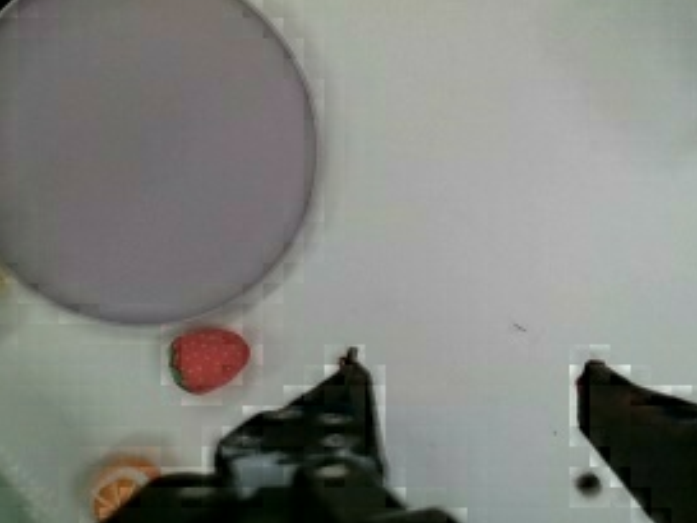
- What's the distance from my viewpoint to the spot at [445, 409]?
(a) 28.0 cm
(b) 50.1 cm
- b
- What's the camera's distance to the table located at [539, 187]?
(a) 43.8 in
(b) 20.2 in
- b
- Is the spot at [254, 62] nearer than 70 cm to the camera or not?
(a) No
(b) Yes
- b
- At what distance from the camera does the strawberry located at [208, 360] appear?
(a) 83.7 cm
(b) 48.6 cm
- b
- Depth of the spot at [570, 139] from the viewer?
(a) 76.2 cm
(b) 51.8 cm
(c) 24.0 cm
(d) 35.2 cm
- b
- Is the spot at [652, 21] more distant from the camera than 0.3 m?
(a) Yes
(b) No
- a
